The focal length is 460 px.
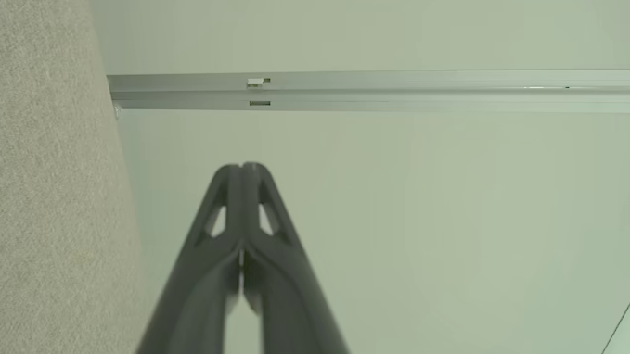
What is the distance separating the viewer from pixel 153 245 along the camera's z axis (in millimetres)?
871

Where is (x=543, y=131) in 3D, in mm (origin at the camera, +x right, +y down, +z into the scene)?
(343, -71, 760)

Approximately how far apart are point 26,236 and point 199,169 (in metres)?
0.55

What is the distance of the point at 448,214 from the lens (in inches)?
32.82

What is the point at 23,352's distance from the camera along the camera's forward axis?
23.2 cm

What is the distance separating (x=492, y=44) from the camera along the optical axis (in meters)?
0.67

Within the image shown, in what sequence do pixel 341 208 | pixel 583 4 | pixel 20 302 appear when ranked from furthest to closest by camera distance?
pixel 341 208 → pixel 583 4 → pixel 20 302

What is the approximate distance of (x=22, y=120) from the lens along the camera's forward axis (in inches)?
8.96

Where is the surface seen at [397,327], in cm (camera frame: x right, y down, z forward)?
(16.3, 30.6, 98.3)

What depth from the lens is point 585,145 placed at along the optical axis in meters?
0.78

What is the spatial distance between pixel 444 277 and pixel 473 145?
0.920 ft

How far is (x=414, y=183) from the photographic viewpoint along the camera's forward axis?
2.602ft

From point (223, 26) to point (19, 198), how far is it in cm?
46.2

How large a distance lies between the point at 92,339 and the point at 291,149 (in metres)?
0.48

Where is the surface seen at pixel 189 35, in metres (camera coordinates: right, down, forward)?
(-0.179, -0.205, 0.635)

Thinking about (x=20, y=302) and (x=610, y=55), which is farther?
(x=610, y=55)

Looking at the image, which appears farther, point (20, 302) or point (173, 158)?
point (173, 158)

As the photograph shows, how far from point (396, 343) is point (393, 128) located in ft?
1.66

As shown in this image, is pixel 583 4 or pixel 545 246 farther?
pixel 545 246

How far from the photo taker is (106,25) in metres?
0.62

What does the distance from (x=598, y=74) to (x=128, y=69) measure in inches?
27.06

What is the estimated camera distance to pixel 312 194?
0.80 m

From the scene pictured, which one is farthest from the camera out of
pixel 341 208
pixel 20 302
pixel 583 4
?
pixel 341 208
